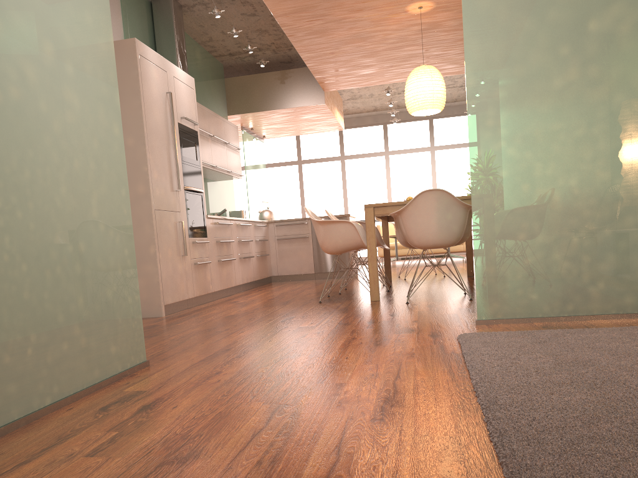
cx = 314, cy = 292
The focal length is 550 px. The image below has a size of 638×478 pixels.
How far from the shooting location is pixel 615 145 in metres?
2.86

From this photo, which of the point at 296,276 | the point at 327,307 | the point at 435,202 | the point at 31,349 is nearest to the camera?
the point at 31,349

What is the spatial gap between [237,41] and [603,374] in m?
7.24

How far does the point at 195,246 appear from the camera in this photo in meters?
5.37

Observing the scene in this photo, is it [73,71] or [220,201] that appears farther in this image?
[220,201]

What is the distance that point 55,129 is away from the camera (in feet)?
6.70

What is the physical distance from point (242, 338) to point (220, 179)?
5122mm

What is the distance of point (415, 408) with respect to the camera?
1.67 metres

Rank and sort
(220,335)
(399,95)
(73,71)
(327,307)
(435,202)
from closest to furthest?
1. (73,71)
2. (220,335)
3. (435,202)
4. (327,307)
5. (399,95)

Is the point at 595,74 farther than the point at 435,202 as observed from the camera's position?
No

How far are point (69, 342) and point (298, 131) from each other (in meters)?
8.82

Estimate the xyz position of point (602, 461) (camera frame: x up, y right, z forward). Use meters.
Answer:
(-0.36, 0.60, 1.16)

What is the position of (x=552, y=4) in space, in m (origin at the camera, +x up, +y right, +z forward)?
(1.49, 1.23, 2.84)

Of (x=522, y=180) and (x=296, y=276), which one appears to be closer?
(x=522, y=180)

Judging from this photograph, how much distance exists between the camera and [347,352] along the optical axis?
2.58 meters

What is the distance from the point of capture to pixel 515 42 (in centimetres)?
290

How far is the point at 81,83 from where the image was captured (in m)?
2.22

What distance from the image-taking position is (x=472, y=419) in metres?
1.53

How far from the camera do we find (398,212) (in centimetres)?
429

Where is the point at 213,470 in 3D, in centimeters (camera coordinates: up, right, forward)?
(-43, -24, 131)

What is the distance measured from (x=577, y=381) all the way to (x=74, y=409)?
1702 millimetres

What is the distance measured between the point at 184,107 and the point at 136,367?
11.7ft

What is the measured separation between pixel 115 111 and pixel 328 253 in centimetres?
267
